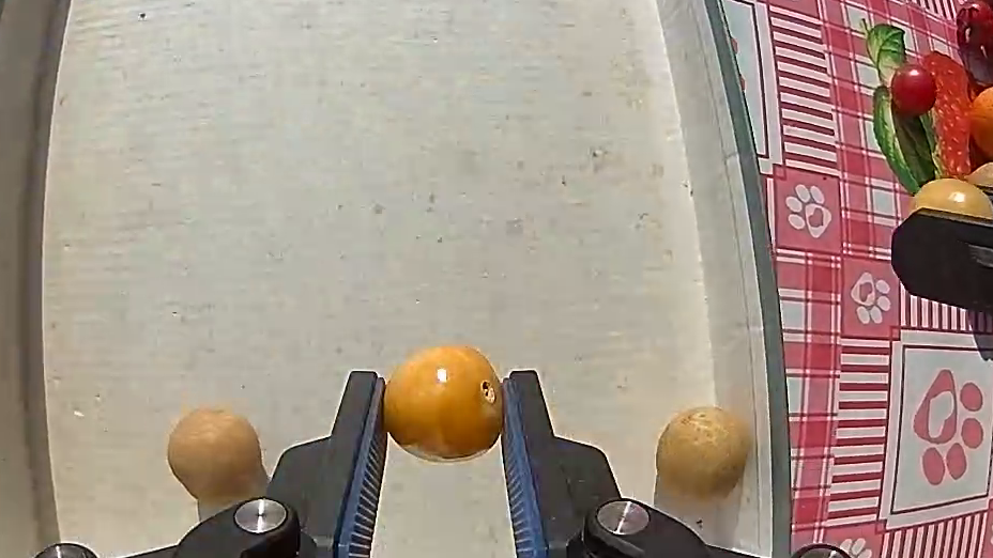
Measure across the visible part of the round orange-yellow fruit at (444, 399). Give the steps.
Real span: about 2.0 cm
Opposite edges: (444, 345), (444, 461)
Apparent span = 461 - 345 = 116 px
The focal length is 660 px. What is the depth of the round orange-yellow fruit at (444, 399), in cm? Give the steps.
Distance = focal length * real span / apparent span = 660 * 2.0 / 116 = 11.4 cm
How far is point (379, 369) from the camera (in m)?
0.172
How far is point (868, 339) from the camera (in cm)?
19.3
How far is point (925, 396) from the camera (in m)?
0.191
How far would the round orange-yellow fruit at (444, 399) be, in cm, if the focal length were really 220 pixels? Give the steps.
Distance = focal length * real span / apparent span = 220 * 2.0 / 116 = 3.8 cm
